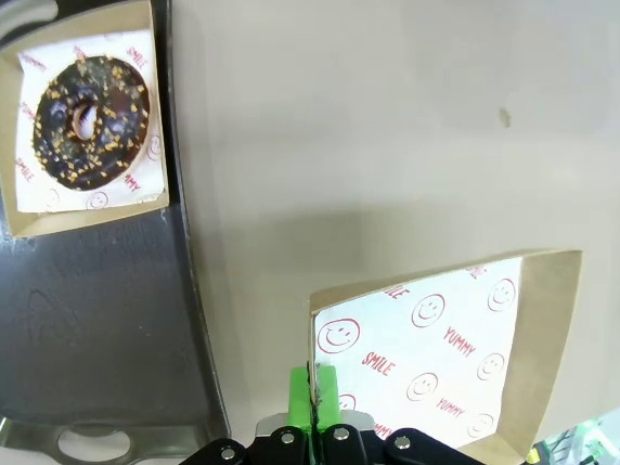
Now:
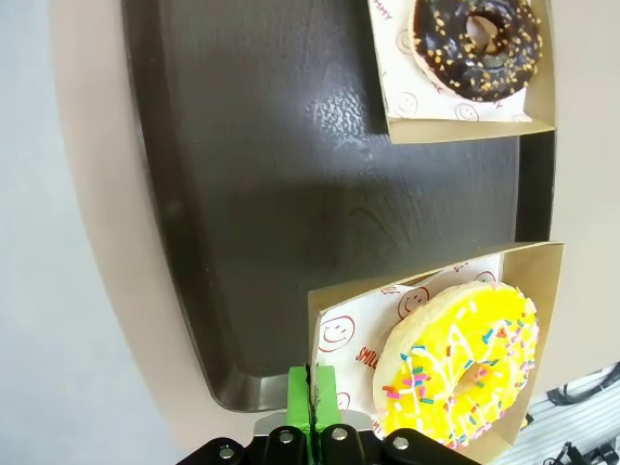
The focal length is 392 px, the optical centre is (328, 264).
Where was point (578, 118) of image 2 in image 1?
[257, 184]
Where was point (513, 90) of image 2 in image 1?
[105, 174]
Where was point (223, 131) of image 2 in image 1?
out of view
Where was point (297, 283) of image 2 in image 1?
[12, 348]
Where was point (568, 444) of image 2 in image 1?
out of view
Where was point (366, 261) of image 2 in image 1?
[51, 337]
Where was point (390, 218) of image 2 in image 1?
[59, 300]
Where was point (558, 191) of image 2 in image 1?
[240, 273]
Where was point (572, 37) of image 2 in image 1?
[244, 87]
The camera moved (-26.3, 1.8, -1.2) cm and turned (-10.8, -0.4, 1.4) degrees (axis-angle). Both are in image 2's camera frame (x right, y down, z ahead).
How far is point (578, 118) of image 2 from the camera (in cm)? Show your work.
Match in image 1: (257, 184)
Lens distortion: too large to triangulate
Depth by eye ≈ 27.0 cm
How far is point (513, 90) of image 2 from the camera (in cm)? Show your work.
Match in image 1: (105, 174)
Lens distortion: too large to triangulate
Depth by eye ≈ 21.7 cm
